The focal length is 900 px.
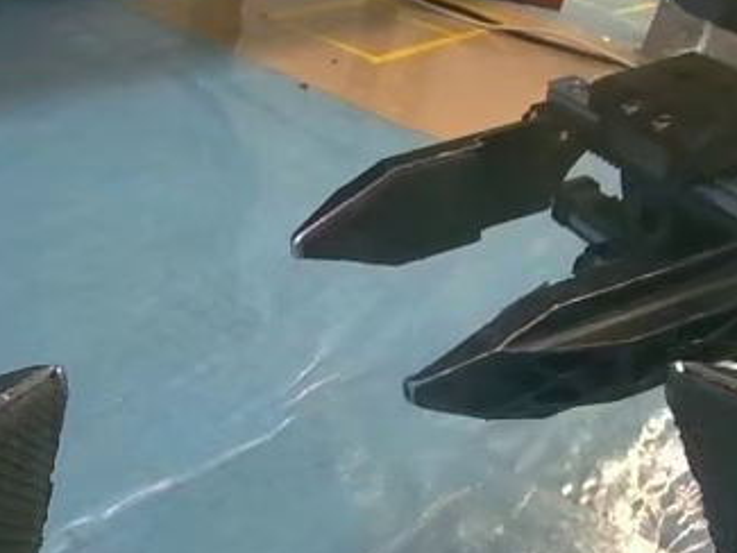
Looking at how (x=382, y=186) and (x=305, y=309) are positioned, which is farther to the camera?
(x=305, y=309)

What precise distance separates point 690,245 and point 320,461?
0.487ft

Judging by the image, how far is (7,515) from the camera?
8.3cm

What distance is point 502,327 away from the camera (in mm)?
167

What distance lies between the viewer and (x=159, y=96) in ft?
1.860

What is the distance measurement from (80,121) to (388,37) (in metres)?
0.399

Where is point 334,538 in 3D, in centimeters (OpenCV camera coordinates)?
(-1.0, 8.0, 26.7)

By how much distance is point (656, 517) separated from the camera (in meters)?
0.311

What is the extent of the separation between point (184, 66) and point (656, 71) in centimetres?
46.4

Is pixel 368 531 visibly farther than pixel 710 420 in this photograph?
Yes

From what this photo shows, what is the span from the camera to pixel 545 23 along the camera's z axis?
98.9 cm

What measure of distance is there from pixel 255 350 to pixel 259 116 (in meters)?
0.265

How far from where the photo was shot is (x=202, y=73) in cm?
62.2

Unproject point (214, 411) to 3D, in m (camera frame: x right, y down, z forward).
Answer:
(-0.054, 0.048, 0.306)

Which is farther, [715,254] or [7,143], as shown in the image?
[7,143]

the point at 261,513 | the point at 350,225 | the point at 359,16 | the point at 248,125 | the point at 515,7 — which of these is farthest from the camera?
the point at 515,7

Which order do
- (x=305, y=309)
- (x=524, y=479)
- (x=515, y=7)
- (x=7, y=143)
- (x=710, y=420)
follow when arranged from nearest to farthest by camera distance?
(x=710, y=420) → (x=524, y=479) → (x=305, y=309) → (x=7, y=143) → (x=515, y=7)

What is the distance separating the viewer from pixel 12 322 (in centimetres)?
32.4

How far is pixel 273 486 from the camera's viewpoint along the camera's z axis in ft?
0.921

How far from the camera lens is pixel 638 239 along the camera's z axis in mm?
214

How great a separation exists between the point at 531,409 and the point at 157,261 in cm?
25.2

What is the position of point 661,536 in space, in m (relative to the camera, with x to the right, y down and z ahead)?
(0.097, 0.087, 0.303)

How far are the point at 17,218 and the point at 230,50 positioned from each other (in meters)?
0.333
